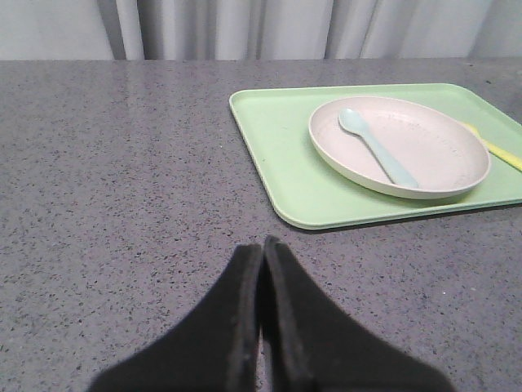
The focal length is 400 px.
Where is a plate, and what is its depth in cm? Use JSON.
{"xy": [444, 157], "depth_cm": 46.4}
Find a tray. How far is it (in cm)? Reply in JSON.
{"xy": [312, 198], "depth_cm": 39.3}
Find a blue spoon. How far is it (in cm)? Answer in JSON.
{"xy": [352, 122], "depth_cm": 49.4}
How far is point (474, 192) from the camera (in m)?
0.423
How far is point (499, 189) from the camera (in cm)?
43.3
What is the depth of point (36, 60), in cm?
58.9
